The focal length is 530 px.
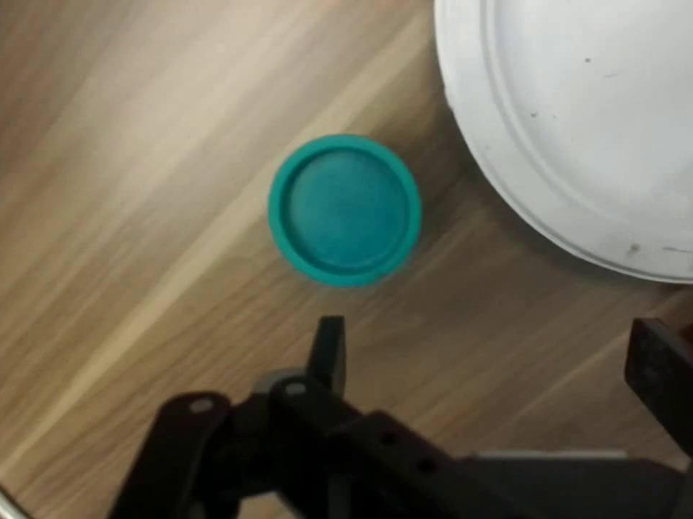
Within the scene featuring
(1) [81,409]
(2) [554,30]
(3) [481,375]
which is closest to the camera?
(2) [554,30]

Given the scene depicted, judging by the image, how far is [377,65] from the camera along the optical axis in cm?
21.1

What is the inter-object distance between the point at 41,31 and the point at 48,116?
0.033m

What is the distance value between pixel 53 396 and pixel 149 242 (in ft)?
0.328

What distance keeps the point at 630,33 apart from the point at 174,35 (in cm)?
17.8

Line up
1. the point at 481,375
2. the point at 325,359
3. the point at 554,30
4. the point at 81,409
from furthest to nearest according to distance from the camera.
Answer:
the point at 81,409, the point at 481,375, the point at 554,30, the point at 325,359

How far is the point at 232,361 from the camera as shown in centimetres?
25.8

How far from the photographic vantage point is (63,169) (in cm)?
23.9

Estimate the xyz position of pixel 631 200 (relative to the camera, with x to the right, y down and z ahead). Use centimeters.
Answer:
(11.9, -2.5, 21.3)

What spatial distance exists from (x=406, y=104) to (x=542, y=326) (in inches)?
4.60

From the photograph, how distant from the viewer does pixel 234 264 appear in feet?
0.798

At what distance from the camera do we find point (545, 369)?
0.244 m

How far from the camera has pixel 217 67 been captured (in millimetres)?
218

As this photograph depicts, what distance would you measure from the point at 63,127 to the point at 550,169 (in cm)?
20.2

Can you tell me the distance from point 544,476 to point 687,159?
0.176 metres

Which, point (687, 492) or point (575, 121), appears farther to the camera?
point (575, 121)

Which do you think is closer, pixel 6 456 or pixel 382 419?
pixel 382 419

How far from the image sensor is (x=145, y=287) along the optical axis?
251 millimetres

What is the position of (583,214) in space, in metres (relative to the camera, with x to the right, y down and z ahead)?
(0.096, -0.018, 0.208)

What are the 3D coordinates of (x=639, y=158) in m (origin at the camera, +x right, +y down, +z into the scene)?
(0.120, -0.042, 0.209)

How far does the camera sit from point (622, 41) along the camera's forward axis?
7.75 inches

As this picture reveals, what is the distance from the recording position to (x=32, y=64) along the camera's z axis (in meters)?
0.227

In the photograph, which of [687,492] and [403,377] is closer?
[687,492]
